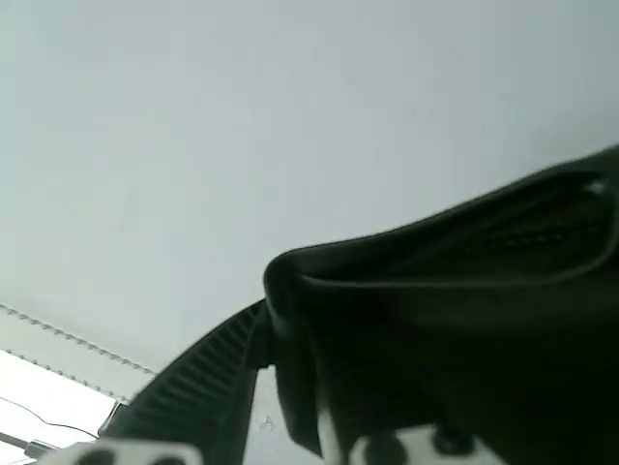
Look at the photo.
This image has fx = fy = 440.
(1) From the camera's point of view, is the spot at pixel (249,206) more than 60 cm away?
Solution: Nope.
(2) Does the gap between the lens and the spot at pixel (552,148) exceed 40 cm?
Solution: Nope.
(3) What distance separates the spot at pixel (340,67) from the camera? Give it in cm. No need to be exact. Leave out the unit.
Solution: 33
(4) From where this photo was taken, how far away is the spot at pixel (364,411)? Give it in cm. No need to be exact. Leave out the unit.
Solution: 9
